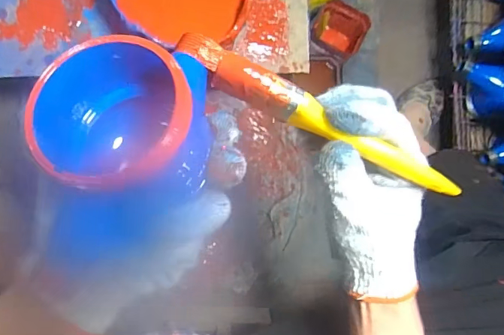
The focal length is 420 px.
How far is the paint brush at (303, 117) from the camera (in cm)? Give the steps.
Edge pixels: (177, 45), (458, 187)
Real size across the line of sight ≈ 19.0 cm
Size in the image = √((458 - 177)² + (187 - 45)²) = 315 px
Distance = focal length · real size / size in the image = 420 · 19.0 / 315 = 25.3 cm
